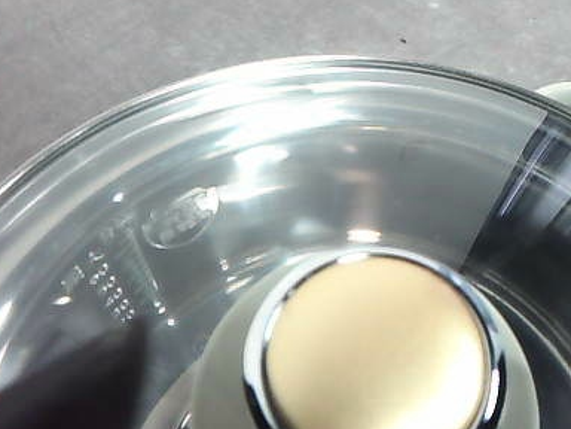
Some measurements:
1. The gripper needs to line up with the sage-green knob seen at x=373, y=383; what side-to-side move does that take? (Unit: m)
right 0.001
